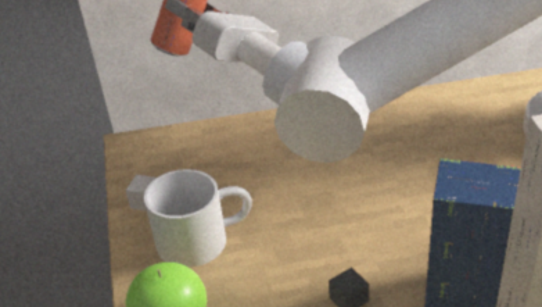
Query: Let me know the depth of the mug at <194, 229>. I need it in mm. Roughly is fine.
Result: 912 millimetres
Query: If I'm looking through this camera, how far away is point <214, 17>? I need it in mm. Roughly is fine.
Result: 1014 millimetres
Query: How far off is the mug at <194, 229> from the cube at <348, 291>? I need it in mm. Roughly is fine.
Result: 186 millimetres
Query: Which is the more distant of point <101, 199> and point <191, 13>?
Result: point <101, 199>
Query: I want the one farther from the camera, point <147, 124> or point <186, 252>.
Result: point <147, 124>
Query: Distance of point <214, 17> relative to point <186, 252>? I need it in mm. Roughly is fine.
Result: 291 millimetres
Query: What's the depth to the cube at <348, 291>? I need it in mm. Roughly is fine.
Result: 856 millimetres
Query: Judging by depth only, is point <110, 306> nearer to the viewer than point <458, 68>? (Y/N)
Result: N
